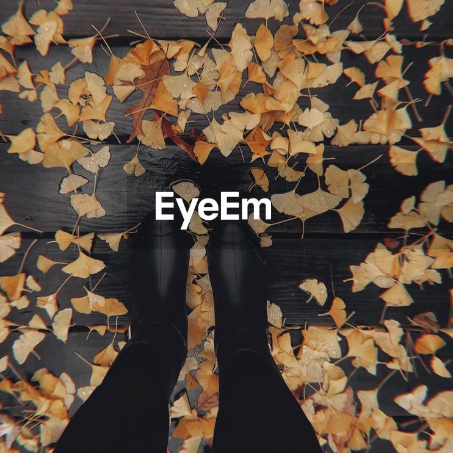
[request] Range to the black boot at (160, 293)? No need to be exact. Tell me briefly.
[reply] The black boot at (160, 293) sits about 67 centimeters away.
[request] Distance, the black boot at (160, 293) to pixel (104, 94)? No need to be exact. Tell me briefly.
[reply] I get 29 centimeters.
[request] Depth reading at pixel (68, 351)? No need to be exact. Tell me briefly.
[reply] Its depth is about 71 centimeters.
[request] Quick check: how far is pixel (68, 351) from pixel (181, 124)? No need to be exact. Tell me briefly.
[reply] Straight line: 38 centimeters.
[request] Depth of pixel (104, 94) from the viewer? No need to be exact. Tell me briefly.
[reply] Approximately 67 centimeters.
